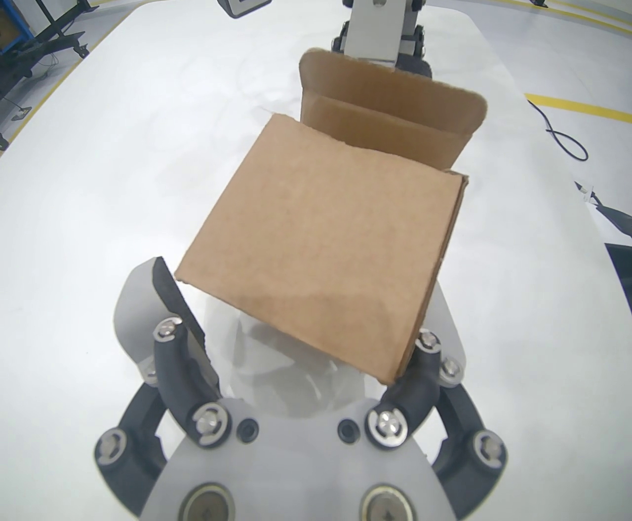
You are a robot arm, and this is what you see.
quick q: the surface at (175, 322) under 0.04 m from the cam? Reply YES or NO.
NO.

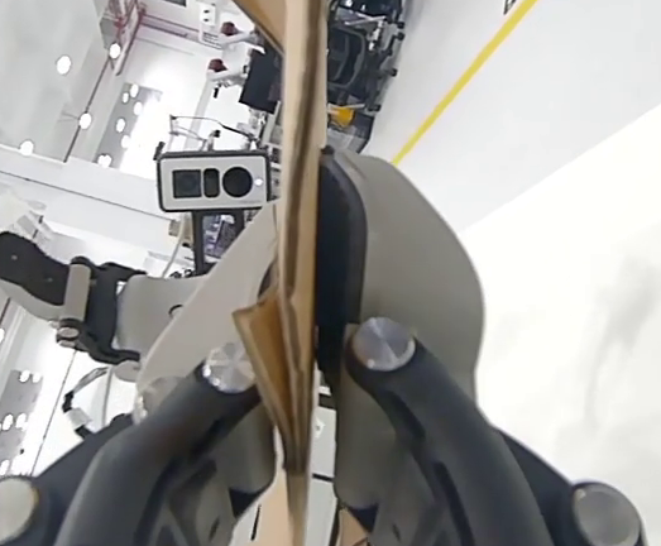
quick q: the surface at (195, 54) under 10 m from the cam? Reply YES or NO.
YES.

